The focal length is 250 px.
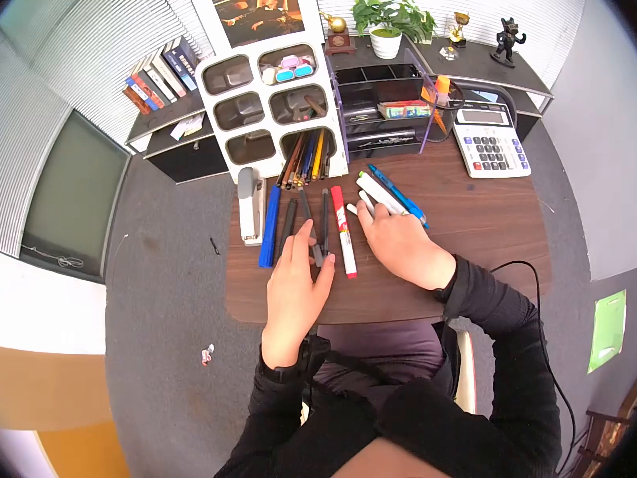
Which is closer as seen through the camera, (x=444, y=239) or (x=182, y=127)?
(x=444, y=239)

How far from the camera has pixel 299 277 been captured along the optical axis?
278 mm

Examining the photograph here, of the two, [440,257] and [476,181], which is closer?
[440,257]

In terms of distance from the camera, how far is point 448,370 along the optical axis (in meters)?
0.442

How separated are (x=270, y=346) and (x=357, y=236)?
0.681 feet

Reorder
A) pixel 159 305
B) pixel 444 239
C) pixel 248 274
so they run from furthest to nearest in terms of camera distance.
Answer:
pixel 159 305 > pixel 248 274 > pixel 444 239

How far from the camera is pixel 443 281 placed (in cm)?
25.5

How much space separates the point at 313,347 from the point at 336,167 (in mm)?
266

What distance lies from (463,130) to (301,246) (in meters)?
0.368

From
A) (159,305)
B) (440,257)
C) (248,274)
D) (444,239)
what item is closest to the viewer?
(440,257)

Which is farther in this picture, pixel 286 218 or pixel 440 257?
pixel 286 218

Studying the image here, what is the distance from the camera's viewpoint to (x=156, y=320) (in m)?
1.194

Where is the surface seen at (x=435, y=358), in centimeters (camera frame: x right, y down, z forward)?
(25.6, 26.0, 44.2)

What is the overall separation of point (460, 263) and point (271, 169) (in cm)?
33.3

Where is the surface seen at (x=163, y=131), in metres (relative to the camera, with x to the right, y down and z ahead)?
(-0.839, -0.584, 1.039)

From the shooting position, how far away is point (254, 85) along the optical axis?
0.296 m

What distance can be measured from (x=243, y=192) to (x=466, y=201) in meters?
0.366

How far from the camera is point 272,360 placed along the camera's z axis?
27.2cm

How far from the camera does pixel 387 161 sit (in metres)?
0.393

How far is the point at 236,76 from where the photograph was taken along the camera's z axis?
37.6 cm

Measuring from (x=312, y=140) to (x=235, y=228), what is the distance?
19.8 cm

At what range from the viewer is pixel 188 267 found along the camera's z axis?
1232 millimetres

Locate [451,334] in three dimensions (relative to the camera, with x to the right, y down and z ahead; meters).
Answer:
(0.375, 0.268, 0.576)
